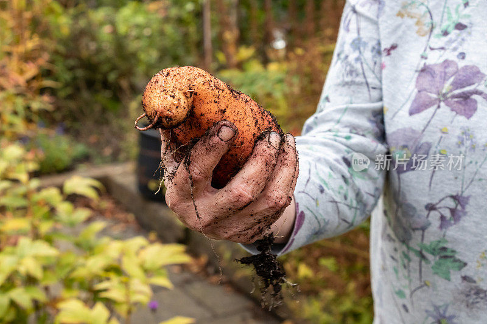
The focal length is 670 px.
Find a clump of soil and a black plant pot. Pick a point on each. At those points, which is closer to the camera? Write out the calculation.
Clump of soil: pixel (267, 270), depth ≈ 55.8 cm
Black plant pot: pixel (150, 166), depth ≈ 168.8 cm
Comparison: 55.8 < 168.8
Closer to the camera: clump of soil
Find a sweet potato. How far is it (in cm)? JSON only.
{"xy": [202, 111], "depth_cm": 50.8}
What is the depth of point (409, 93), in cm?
58.8
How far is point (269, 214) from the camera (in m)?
0.490
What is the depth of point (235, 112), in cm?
51.9
